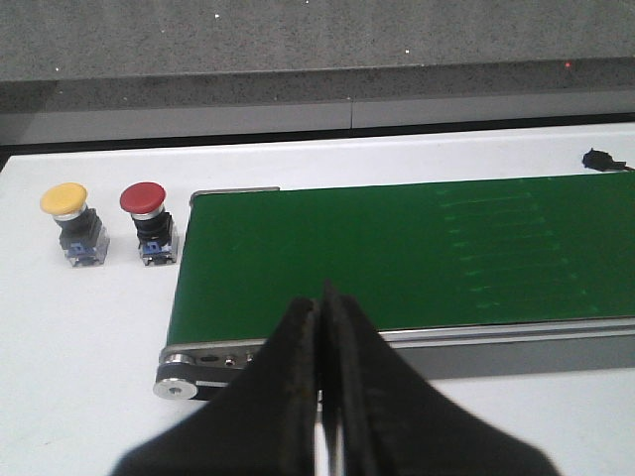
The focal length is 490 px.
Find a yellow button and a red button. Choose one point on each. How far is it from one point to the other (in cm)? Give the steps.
Yellow button: at (64, 198), depth ≈ 42.3 cm
Red button: at (142, 197), depth ≈ 42.3 cm
Difference across the image ≈ 6.6 cm
Depth difference = 42.3 − 42.3 = 0.0 cm
Distance = √(difference across the image² + depth difference²) = √(6.6² + 0.0²) = 6.6 cm
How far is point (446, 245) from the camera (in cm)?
38.5
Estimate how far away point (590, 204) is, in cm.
41.4
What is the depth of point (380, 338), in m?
0.10
